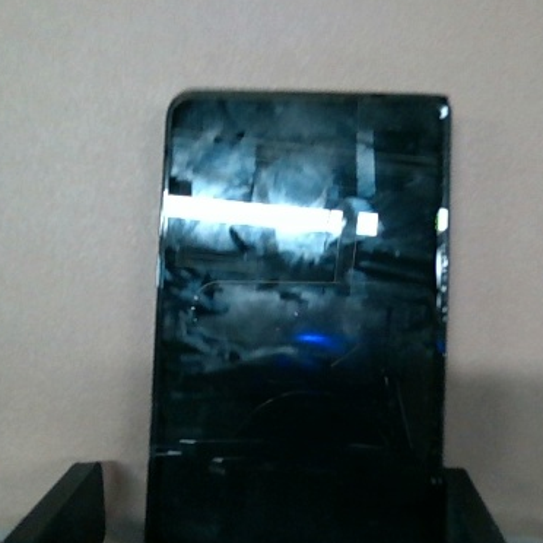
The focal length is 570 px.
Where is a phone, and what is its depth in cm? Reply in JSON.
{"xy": [297, 441], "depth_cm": 13.3}
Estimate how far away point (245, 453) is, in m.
0.133
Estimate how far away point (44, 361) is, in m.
0.149
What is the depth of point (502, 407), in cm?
14.7
